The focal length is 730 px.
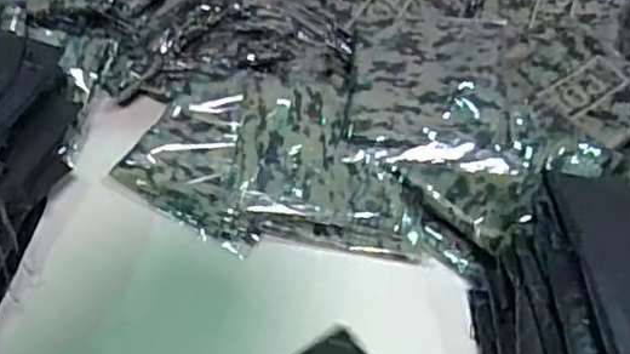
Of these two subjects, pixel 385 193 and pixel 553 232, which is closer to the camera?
pixel 553 232

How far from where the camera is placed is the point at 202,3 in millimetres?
596

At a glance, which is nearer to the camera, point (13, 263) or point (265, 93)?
point (13, 263)

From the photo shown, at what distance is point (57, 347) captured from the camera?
1.467ft

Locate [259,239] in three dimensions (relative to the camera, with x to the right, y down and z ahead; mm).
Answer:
(-41, 45, 536)

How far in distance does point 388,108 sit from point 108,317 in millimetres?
261

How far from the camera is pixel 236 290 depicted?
0.51 m

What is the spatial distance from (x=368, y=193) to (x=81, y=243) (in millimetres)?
212

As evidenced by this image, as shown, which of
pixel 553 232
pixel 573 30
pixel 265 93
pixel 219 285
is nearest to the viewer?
pixel 553 232

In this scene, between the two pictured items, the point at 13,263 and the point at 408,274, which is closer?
the point at 13,263

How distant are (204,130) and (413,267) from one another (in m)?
0.19

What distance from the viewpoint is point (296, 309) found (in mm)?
506

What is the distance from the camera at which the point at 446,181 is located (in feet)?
1.81

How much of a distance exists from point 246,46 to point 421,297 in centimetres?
24.8

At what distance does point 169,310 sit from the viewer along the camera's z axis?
485mm

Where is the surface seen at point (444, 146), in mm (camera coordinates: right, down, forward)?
(97, -24, 562)

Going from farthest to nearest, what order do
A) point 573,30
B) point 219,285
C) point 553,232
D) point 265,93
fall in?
point 573,30
point 265,93
point 219,285
point 553,232

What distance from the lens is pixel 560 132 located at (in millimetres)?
568

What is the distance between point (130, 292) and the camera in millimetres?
487

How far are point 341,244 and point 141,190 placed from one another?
15.5 cm

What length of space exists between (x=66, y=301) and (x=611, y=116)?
1.417ft

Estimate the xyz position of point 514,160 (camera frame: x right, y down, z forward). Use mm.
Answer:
(147, -12, 556)

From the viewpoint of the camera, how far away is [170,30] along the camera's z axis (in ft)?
1.93
